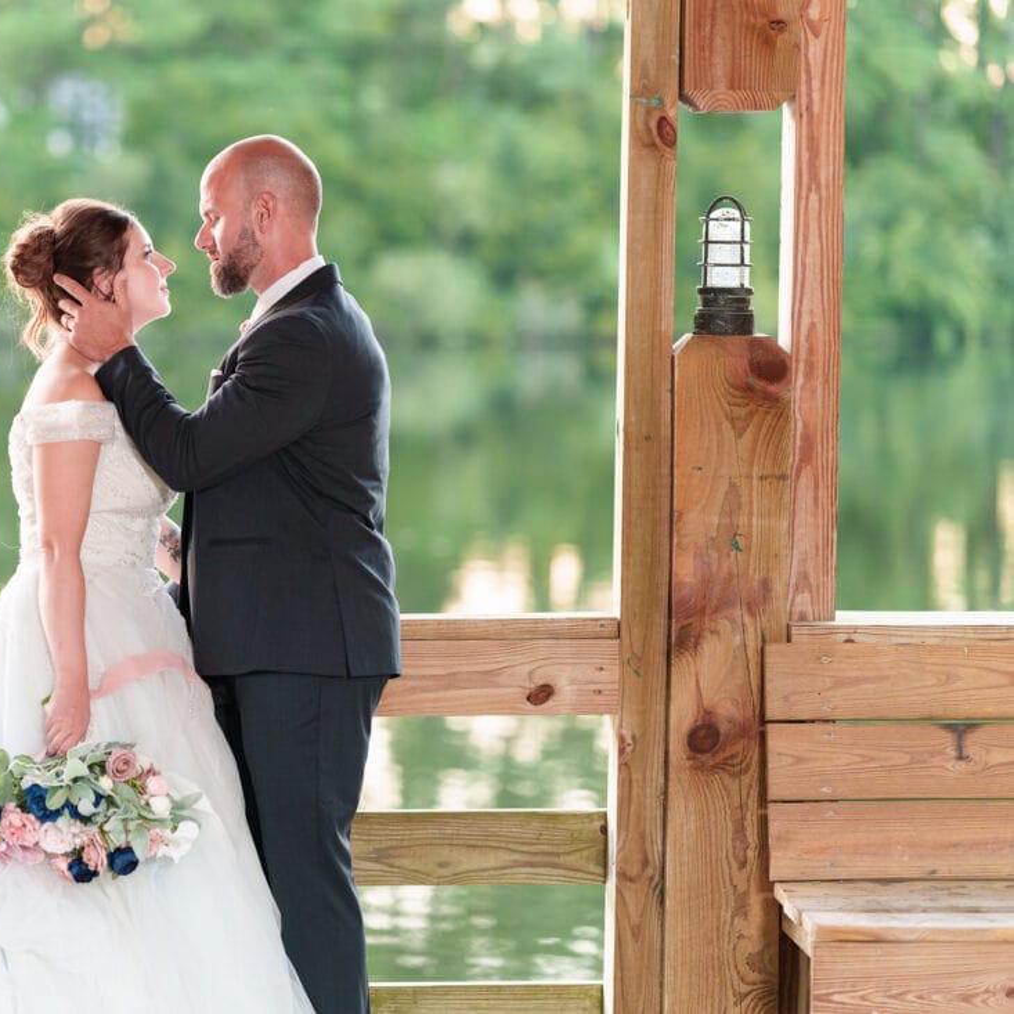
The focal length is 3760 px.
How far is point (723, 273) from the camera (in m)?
5.965
